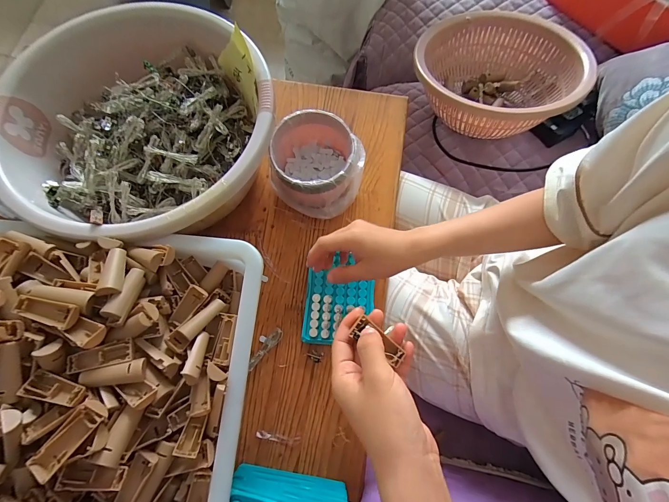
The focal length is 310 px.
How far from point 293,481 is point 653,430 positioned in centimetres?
33.3

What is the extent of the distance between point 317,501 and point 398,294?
0.854 feet

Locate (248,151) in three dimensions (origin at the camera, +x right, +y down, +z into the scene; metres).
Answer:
(-0.099, -0.114, 0.361)

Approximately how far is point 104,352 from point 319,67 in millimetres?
1007

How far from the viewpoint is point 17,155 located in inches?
14.74

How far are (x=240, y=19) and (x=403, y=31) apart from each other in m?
0.835

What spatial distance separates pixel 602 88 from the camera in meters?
0.572

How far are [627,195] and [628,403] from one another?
0.167 m

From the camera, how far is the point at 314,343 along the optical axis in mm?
425

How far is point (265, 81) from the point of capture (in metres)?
0.387

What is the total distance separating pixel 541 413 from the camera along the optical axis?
332 mm

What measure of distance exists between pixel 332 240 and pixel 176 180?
22.3 cm

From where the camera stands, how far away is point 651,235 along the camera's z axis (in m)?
0.230

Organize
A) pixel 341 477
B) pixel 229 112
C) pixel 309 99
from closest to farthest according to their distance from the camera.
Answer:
pixel 341 477, pixel 229 112, pixel 309 99

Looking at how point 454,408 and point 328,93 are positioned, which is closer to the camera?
point 454,408

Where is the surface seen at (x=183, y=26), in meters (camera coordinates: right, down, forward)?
(-0.205, -0.306, 0.429)

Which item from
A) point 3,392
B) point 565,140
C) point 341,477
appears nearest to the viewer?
point 3,392

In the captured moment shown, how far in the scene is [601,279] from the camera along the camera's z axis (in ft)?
0.864

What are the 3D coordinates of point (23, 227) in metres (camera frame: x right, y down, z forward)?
(-0.336, -0.025, 0.340)

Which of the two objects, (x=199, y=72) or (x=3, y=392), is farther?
(x=199, y=72)

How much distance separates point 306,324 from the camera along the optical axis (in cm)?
42.3

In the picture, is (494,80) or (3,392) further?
(494,80)

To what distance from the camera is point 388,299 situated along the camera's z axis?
0.457 meters
